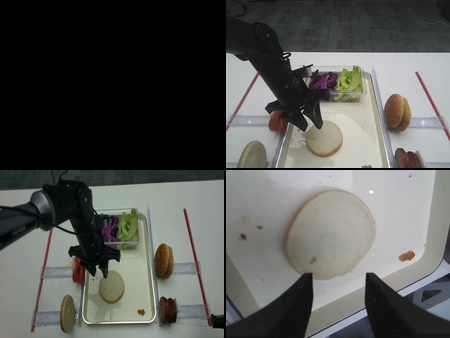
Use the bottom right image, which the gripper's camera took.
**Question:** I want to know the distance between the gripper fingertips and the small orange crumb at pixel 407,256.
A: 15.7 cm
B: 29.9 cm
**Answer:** A: 15.7 cm

